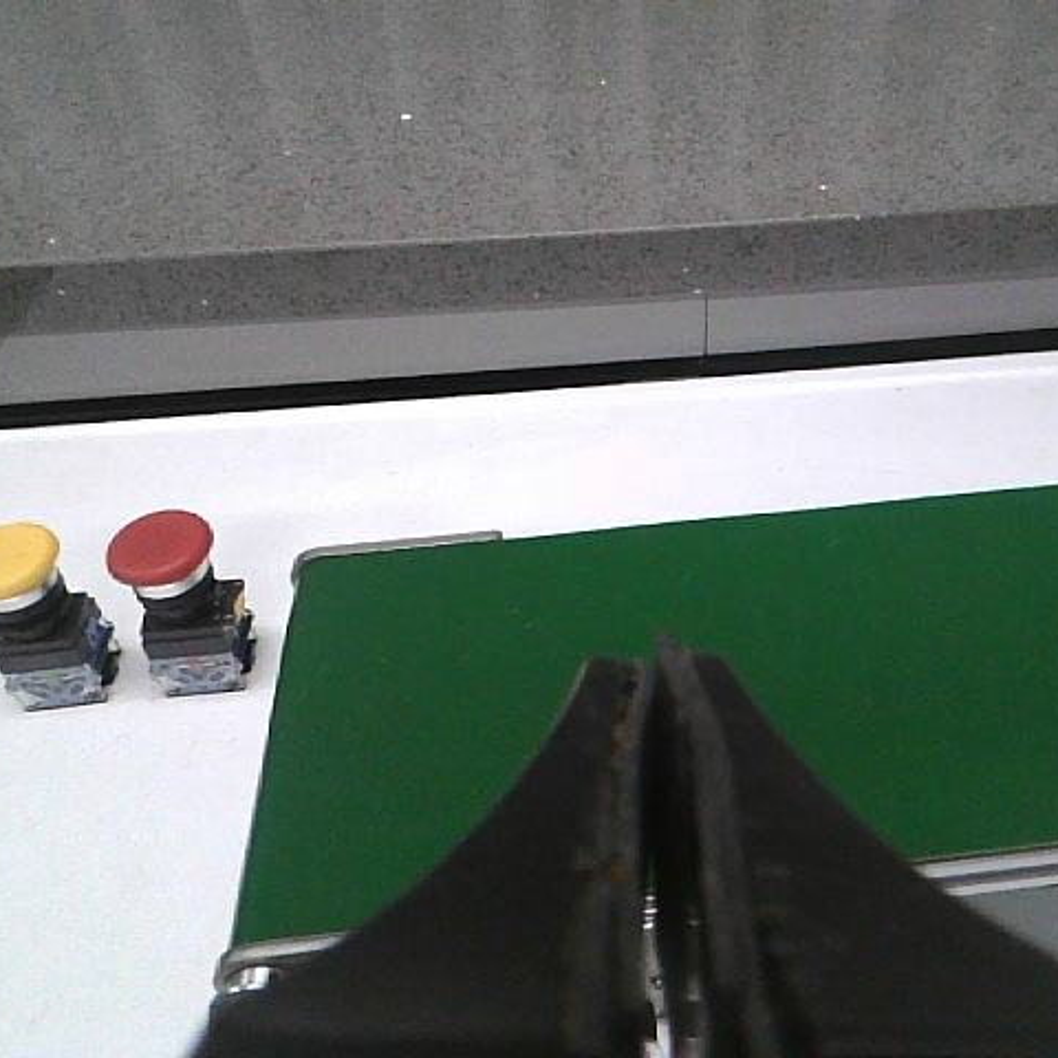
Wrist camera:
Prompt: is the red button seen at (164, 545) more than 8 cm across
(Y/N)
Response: N

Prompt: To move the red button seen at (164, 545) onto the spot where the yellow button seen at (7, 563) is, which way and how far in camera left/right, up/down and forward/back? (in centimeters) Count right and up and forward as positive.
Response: (-5.5, -0.6, -0.5)

